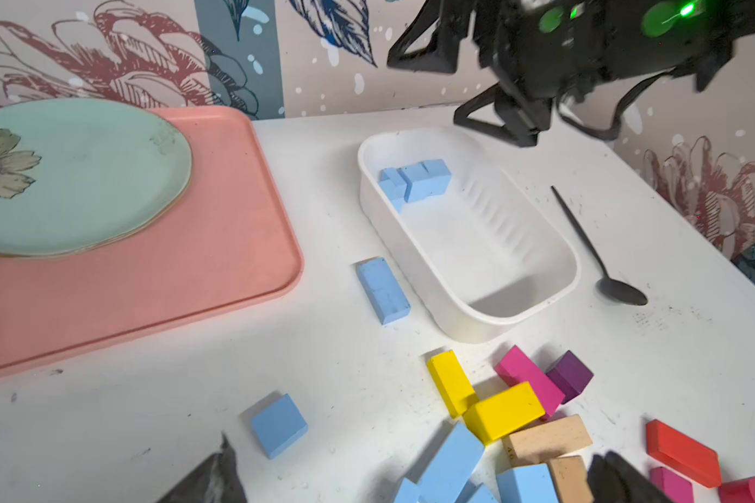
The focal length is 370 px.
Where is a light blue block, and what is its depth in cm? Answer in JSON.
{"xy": [527, 486], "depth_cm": 26.3}
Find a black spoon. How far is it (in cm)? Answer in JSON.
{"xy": [617, 289], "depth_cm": 43.5}
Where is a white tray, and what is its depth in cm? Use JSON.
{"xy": [487, 262], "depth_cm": 42.6}
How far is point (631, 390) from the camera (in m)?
0.371
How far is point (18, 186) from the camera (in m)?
0.322
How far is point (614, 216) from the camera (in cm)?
54.6
